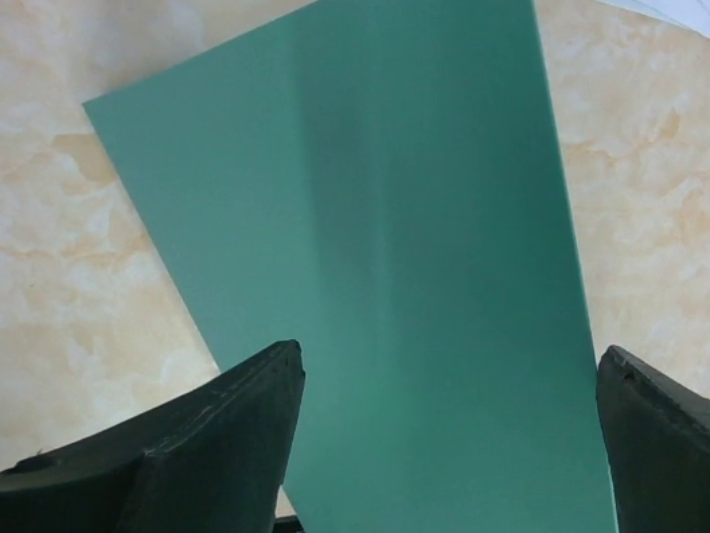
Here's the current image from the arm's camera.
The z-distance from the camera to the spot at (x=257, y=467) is 0.12 meters.
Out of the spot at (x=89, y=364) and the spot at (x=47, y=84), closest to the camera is the spot at (x=47, y=84).
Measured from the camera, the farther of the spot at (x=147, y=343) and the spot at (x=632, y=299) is the spot at (x=632, y=299).
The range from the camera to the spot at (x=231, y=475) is 0.11 meters.
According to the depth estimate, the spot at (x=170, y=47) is 0.30 meters from the camera.
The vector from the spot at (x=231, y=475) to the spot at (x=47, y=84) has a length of 0.26 meters.
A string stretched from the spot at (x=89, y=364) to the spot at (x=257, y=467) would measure 0.26 meters.
